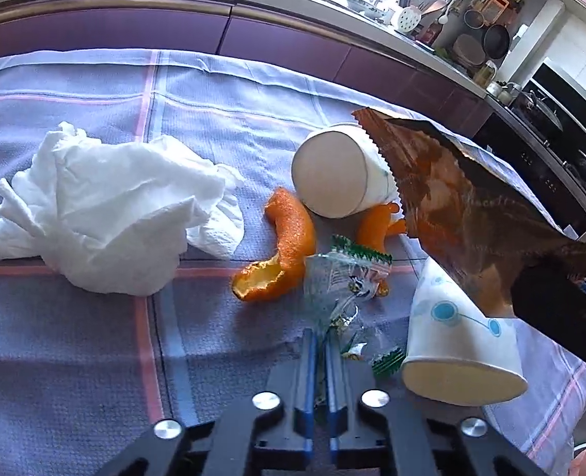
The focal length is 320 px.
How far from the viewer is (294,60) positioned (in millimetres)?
630

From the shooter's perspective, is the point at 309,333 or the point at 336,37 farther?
the point at 336,37

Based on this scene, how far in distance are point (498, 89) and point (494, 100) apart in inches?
11.50

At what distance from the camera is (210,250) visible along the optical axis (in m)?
0.129

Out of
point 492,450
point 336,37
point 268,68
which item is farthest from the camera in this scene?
point 336,37

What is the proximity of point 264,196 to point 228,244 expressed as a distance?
6.4 cm

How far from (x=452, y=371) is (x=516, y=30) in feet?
7.551

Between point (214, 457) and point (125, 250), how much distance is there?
7.7cm

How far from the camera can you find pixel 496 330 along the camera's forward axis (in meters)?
0.122

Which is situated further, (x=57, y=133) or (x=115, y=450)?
(x=57, y=133)

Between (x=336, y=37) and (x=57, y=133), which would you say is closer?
(x=57, y=133)

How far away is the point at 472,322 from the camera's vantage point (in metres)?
0.122

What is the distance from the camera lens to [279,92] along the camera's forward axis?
29.3cm

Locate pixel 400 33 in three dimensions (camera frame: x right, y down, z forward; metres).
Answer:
(0.510, -1.027, 1.276)

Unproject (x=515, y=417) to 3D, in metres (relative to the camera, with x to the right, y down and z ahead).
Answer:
(0.146, 0.119, 0.147)

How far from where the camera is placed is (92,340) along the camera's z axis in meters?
0.097

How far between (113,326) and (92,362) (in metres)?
0.017

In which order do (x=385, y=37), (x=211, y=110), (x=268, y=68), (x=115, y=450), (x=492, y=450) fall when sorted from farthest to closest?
(x=385, y=37)
(x=268, y=68)
(x=211, y=110)
(x=115, y=450)
(x=492, y=450)

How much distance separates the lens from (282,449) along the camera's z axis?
6.0cm

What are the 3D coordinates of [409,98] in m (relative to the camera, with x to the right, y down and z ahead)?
(0.399, -0.497, 0.985)

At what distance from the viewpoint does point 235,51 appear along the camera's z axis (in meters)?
0.540

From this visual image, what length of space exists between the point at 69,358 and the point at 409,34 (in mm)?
1799

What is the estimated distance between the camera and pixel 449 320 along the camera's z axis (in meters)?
0.125
